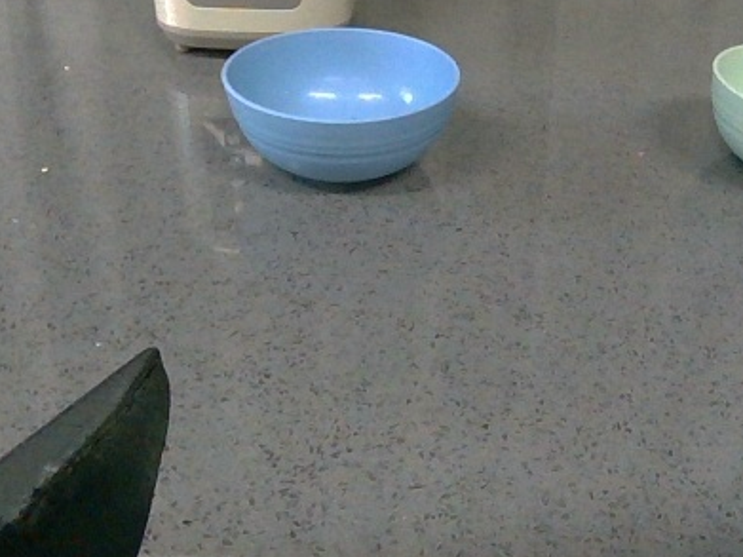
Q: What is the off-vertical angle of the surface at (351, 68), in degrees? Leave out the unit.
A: 26
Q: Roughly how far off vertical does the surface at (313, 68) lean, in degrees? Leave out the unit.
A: 23
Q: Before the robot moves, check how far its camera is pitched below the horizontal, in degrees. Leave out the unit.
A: 37
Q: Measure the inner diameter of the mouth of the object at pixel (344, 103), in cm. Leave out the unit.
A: 12.9
